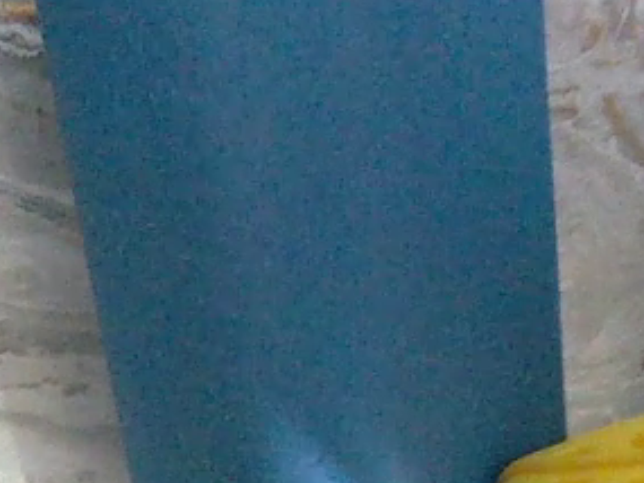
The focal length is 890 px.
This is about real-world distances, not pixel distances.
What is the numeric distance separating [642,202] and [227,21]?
0.302ft

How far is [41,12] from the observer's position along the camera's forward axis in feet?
0.347

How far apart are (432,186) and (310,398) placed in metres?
0.038

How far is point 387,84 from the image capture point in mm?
124

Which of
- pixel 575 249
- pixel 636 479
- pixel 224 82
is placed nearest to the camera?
pixel 224 82

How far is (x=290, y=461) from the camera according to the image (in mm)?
112

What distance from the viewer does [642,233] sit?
0.535 feet

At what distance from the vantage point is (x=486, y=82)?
0.453ft

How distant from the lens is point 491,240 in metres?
0.140

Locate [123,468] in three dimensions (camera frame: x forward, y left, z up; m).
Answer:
(0.118, 0.027, -0.031)

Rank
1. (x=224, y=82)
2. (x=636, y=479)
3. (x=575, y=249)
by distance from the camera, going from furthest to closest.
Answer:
(x=575, y=249) → (x=636, y=479) → (x=224, y=82)

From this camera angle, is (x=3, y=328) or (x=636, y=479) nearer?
(x=3, y=328)

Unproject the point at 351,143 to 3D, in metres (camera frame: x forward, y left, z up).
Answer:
(0.118, -0.004, 0.013)

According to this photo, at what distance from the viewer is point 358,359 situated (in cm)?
11.9

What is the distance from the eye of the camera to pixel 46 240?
4.34 inches

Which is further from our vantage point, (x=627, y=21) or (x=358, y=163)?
(x=627, y=21)

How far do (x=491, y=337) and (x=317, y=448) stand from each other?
0.133ft

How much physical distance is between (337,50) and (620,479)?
0.076 m

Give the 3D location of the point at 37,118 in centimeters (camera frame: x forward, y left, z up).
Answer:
(10.9, 3.4, 1.5)

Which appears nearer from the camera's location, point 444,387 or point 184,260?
point 184,260

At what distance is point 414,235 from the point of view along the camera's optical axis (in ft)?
0.424

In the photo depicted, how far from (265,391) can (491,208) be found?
51 millimetres
